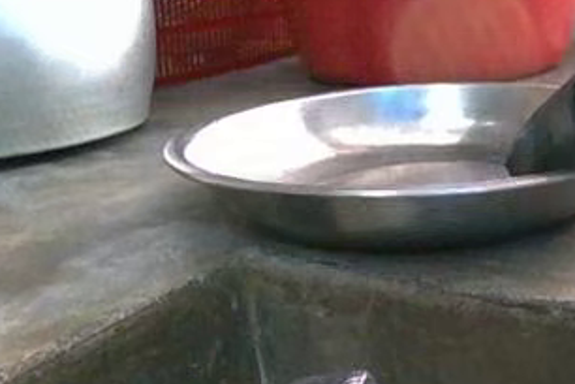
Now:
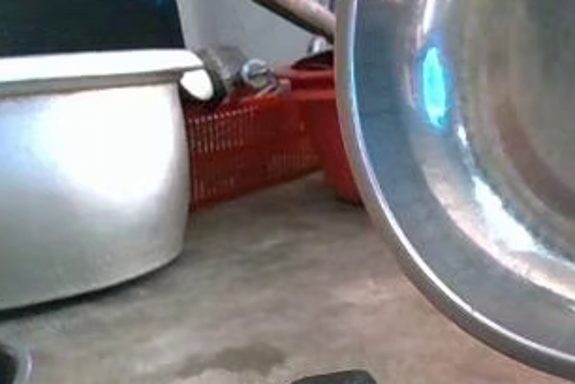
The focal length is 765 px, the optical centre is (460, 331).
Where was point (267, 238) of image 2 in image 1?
[237, 111]
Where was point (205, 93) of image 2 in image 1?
out of view
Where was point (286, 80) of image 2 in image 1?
out of view
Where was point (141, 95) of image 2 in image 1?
out of view
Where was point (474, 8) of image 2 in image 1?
out of view
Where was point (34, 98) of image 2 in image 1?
out of view
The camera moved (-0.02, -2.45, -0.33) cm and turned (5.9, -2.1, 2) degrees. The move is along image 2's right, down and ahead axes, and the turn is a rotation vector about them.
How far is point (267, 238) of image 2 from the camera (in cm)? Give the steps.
Same point in image 1: (237, 111)
Lens distortion: small
Without the rotation = (237, 111) rotated by (-5.9, 2.1, -2) degrees = (266, 203)
Parallax in y = 203 − 238 = -35 px
Pixels from centre = 203 − 331 = -128 px
Depth = (focal length × move down − pixels from centre × move ahead) ÷ parallax = (765 × (-2.45) − (-128) × (-0.33)) ÷ (-35) = (-1874.25 − 42.24) ÷ (-35) = -1916.49 ÷ (-35) = 54.8 cm
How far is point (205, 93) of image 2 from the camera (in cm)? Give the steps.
Same point in image 1: out of view, so can't triangulate
Estimated depth ≈ 57.2 cm
